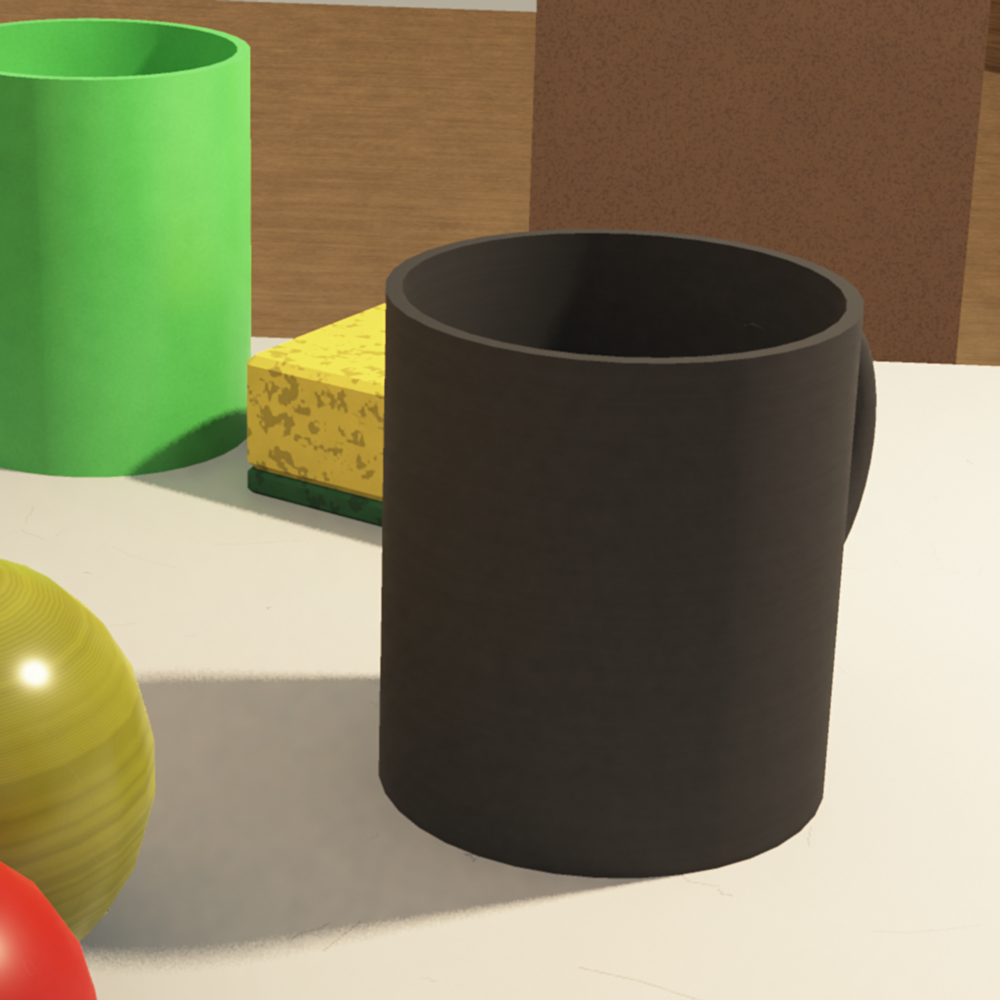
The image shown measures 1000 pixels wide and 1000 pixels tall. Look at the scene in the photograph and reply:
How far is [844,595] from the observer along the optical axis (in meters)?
0.577

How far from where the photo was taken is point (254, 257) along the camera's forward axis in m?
3.186

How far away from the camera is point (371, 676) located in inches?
20.85

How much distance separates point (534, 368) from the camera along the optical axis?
1.390ft

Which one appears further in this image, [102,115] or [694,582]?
[102,115]

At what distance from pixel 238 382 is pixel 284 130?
10.650 ft

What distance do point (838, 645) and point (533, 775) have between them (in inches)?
4.84

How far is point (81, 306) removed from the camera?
618 mm

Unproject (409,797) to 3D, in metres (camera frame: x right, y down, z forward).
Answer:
(-0.016, 0.054, 0.470)

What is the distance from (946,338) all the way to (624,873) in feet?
4.365

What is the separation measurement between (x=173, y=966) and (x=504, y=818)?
66 millimetres

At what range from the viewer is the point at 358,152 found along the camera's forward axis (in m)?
3.728

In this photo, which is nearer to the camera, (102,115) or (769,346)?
(769,346)

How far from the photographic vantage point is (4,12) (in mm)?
4673

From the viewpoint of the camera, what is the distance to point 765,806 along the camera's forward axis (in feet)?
1.510

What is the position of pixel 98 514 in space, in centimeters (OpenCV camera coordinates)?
(-9.5, 0.3, 61.0)

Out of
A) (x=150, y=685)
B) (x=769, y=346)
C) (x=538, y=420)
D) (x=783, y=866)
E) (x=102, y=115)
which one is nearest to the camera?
(x=538, y=420)

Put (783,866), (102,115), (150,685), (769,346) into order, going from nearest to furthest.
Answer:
1. (783,866)
2. (769,346)
3. (150,685)
4. (102,115)

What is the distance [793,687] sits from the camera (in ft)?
1.496

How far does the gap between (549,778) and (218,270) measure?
226mm

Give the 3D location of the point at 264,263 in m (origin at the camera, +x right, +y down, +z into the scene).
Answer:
(-0.288, -0.289, 3.162)

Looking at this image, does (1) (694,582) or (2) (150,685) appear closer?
(1) (694,582)

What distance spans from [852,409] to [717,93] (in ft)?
4.144
